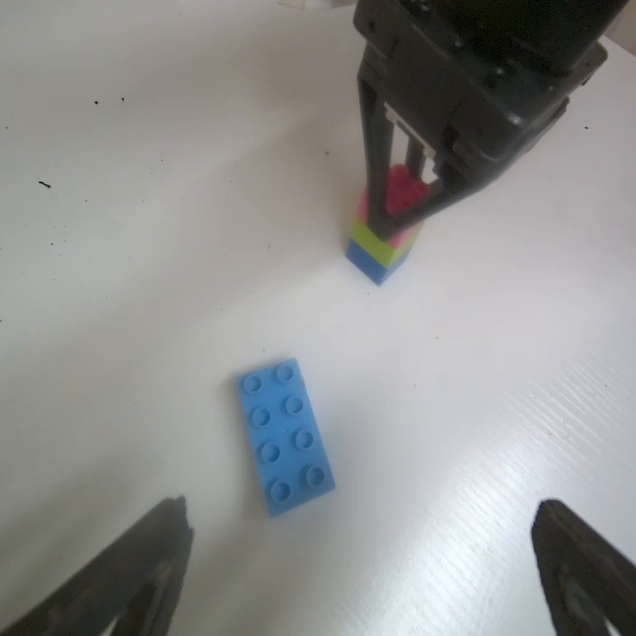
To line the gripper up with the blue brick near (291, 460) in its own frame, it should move 3.3 centimeters left and 4.3 centimeters down.
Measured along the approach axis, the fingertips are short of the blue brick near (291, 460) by 5.7 centimeters.
